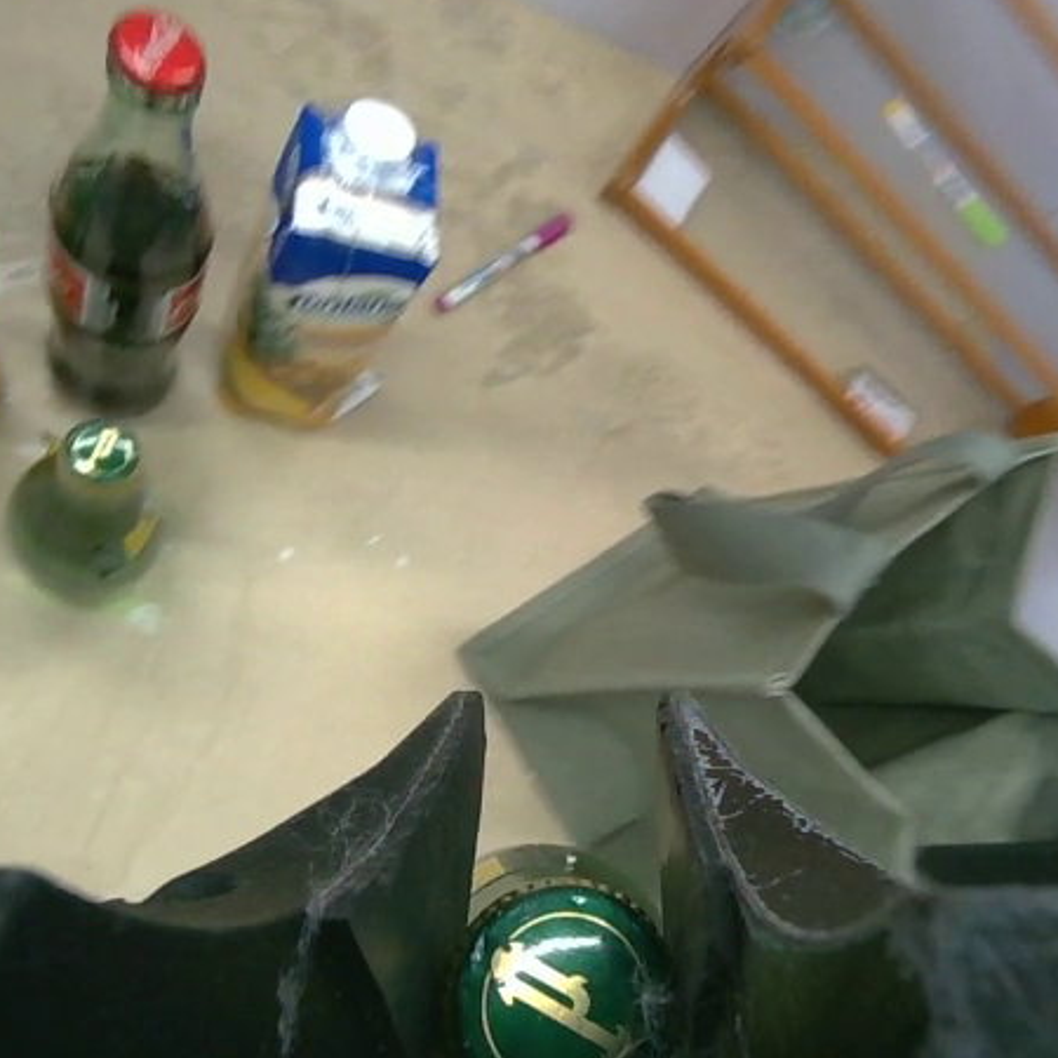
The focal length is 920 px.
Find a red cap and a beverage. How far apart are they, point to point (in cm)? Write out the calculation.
Red cap: at (156, 50), depth: about 27.7 cm
Beverage: at (130, 222), depth: about 34.0 cm
Gap in the image plane: about 5.1 cm
Depth gap = 34.0 - 27.7 = 6.3 cm
Total distance = sqrt(gap in the image plane^2 + depth gap^2) = sqrt(5.1^2 + 6.3^2) = 8.1 cm
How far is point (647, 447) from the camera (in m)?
0.706
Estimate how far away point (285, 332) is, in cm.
42.2
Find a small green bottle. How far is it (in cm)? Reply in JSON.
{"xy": [83, 527], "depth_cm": 36.7}
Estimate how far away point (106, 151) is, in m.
0.314
